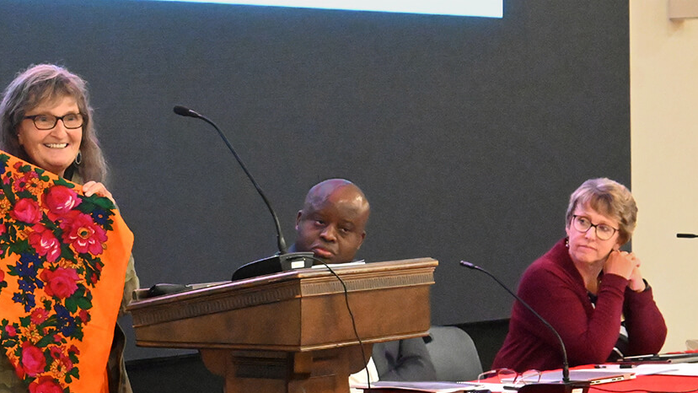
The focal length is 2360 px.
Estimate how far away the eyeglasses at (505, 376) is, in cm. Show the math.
Edges: (478, 375), (540, 375)
True span parallel to the image plane ≈ 17.8 cm
Span in the image = 540 − 478 = 62 px
Depth = focal length × true span / span in the image = 2360 × 17.8 / 62 = 677.5 cm
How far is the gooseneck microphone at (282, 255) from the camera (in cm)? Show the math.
Edges: (175, 105), (298, 269)
True span parallel to the image plane ≈ 39.8 cm
Span in the image = √((298 − 175)² + (269 − 105)²) = 205 px
Depth = focal length × true span / span in the image = 2360 × 39.8 / 205 = 458.2 cm
